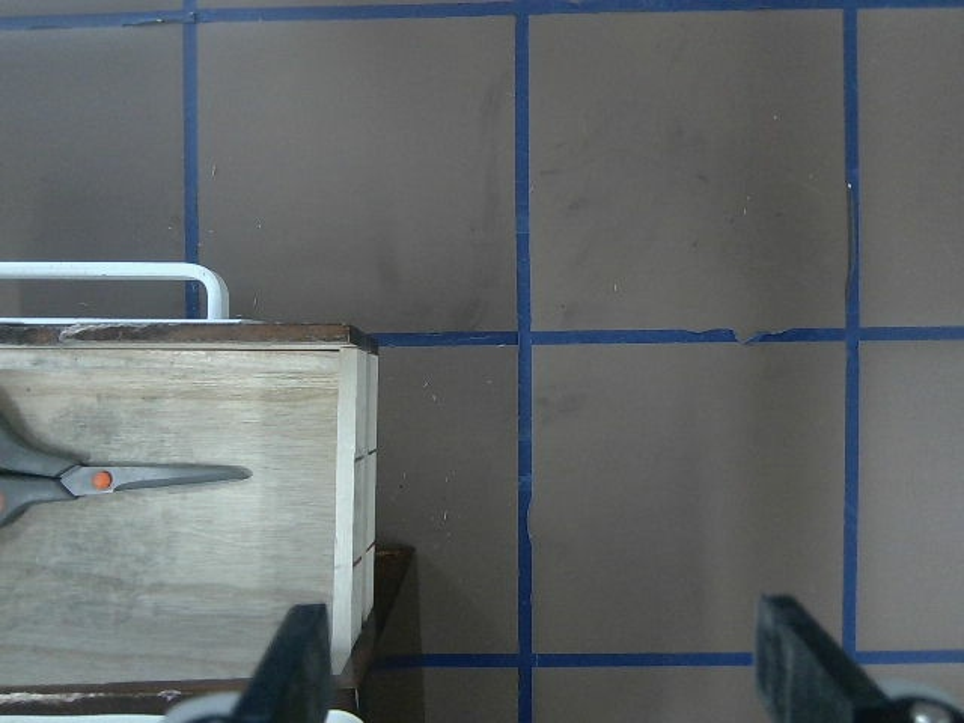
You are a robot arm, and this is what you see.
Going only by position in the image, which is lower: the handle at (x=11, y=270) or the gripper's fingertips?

the gripper's fingertips

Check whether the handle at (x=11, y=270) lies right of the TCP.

no

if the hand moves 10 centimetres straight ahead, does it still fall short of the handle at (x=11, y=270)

yes

